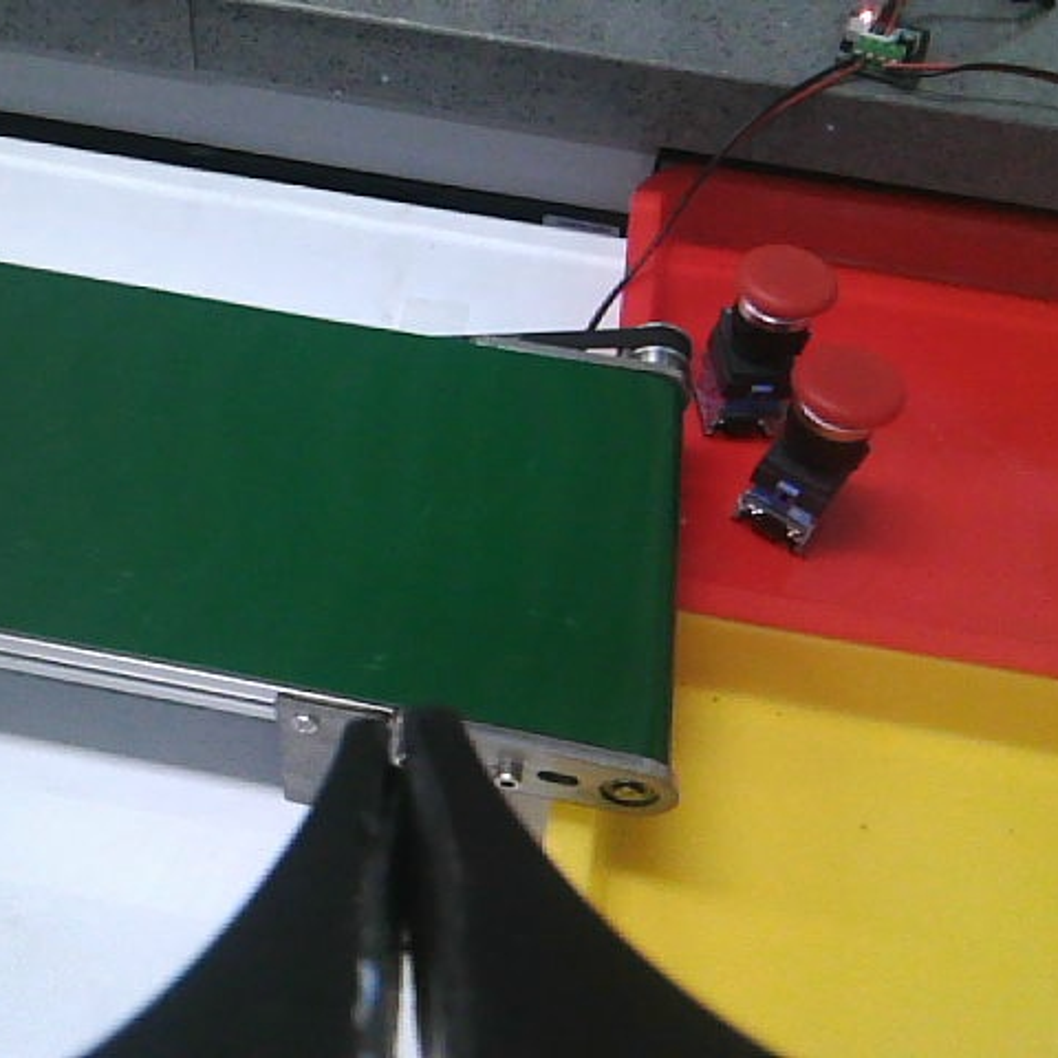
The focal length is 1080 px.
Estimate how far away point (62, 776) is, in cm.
36.0
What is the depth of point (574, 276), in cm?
52.3
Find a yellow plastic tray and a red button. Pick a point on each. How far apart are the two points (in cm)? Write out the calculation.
Yellow plastic tray: pixel (871, 880), depth ≈ 34.7 cm
Red button: pixel (783, 281), depth ≈ 40.9 cm
Gap across the image ≈ 20.3 cm
Depth gap = 40.9 - 34.7 = 6.2 cm
Total distance = √(gap across the image² + depth gap²) = √(20.3² + 6.2²) = 21.2 cm
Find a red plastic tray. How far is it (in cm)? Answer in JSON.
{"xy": [959, 549], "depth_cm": 42.8}
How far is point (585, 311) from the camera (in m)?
0.508
